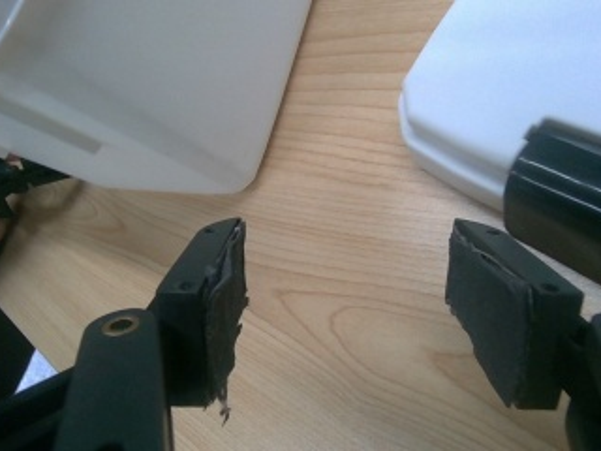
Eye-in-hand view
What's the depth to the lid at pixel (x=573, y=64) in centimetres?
11.2 centimetres
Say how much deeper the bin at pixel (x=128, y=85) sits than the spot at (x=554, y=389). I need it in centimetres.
7.4 centimetres
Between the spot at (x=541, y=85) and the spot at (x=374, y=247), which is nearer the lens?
the spot at (x=541, y=85)
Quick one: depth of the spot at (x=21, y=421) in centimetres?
6.2 centimetres
